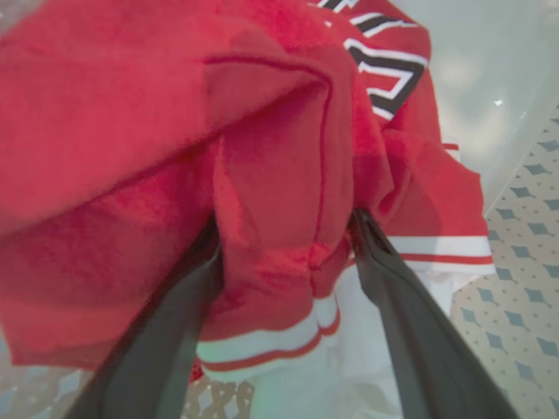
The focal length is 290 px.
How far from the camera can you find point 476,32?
13.3 cm

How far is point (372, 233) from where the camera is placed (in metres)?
0.089

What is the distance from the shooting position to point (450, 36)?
134mm

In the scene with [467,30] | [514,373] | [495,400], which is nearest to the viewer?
[495,400]

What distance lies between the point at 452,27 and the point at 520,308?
13.6 cm

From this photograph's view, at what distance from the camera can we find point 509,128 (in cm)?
14.6

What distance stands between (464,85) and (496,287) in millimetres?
103

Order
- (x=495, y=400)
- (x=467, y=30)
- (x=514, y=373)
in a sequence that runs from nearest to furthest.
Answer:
(x=495, y=400)
(x=514, y=373)
(x=467, y=30)

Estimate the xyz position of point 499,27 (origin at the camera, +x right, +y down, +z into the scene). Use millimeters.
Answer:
(109, -90, 132)

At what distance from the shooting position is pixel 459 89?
0.141 m

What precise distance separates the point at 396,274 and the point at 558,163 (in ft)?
0.409

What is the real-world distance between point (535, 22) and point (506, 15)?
0.59 inches

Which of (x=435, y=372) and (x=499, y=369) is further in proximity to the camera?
(x=499, y=369)

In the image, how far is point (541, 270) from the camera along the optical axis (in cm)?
12.1

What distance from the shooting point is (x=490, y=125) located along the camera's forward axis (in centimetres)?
14.6

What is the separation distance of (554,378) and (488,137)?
11.3cm

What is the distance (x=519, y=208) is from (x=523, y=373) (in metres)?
0.078

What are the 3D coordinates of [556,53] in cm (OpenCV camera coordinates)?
(13.8, -7.8, 13.0)

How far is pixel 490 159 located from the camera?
0.151m

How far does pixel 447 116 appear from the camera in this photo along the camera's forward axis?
0.145 meters

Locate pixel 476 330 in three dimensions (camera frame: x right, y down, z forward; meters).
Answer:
(0.096, 0.059, 0.136)

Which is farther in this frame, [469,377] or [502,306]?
[502,306]

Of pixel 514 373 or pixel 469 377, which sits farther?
pixel 514 373
